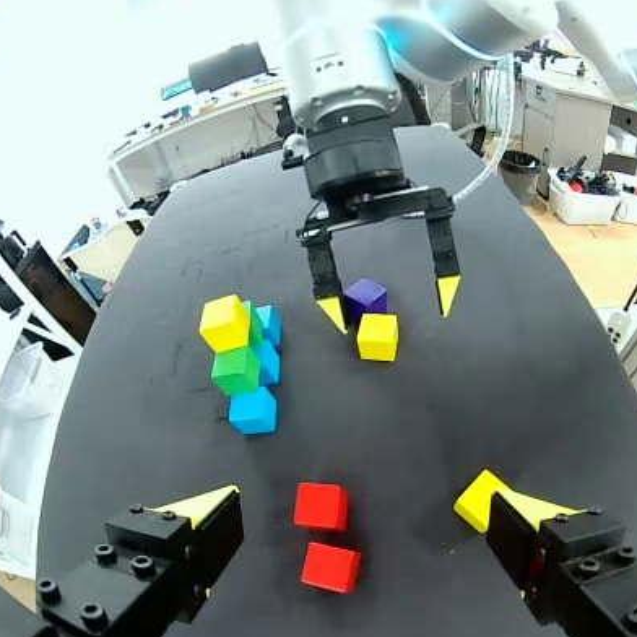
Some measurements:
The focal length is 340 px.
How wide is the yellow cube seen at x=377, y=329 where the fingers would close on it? Close to 0.034 m.
